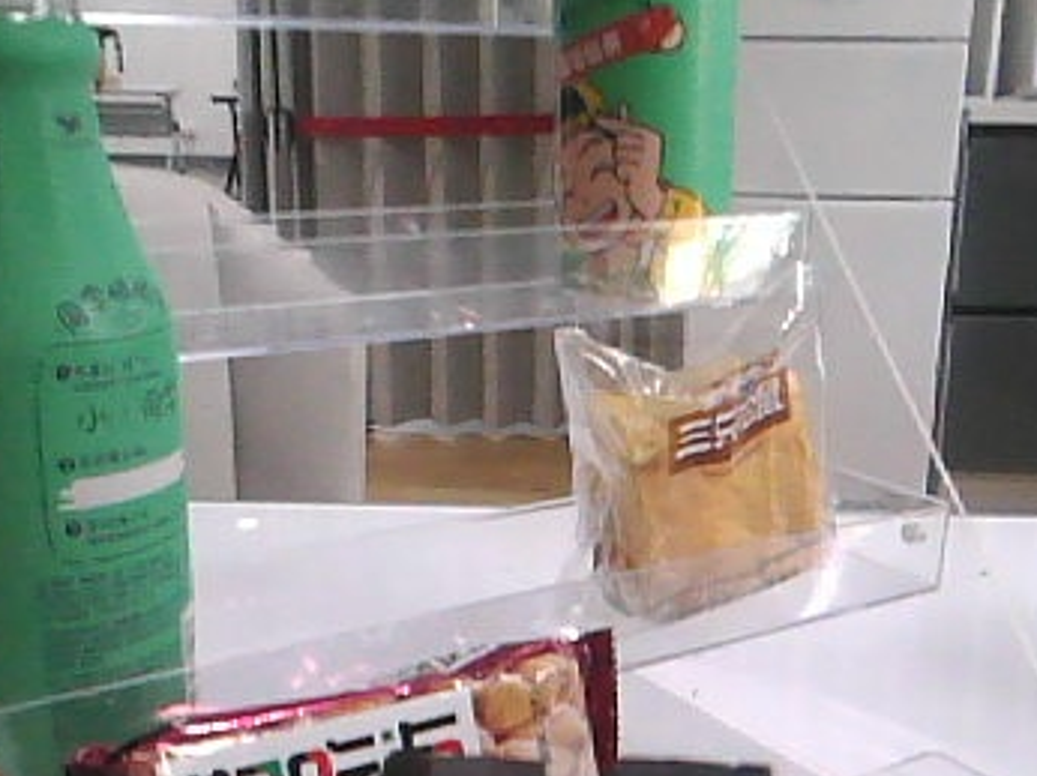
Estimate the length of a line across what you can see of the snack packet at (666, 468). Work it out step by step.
Real size ≈ 8.5 cm
Edge pixels: (572, 478), (820, 453)
Size in the image = √((820 − 572)² + (478 − 453)²) = 249 px
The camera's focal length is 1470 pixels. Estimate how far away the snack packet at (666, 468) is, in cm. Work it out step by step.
Distance = focal length × real size ÷ size in the image = 1470 × 8.5 ÷ 249 = 50.2 cm
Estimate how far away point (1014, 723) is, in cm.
65.2
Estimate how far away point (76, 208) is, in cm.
34.1
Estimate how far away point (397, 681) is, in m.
0.374
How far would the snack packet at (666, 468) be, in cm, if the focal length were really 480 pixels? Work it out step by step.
Distance = focal length × real size ÷ size in the image = 480 × 8.5 ÷ 249 = 16.4 cm
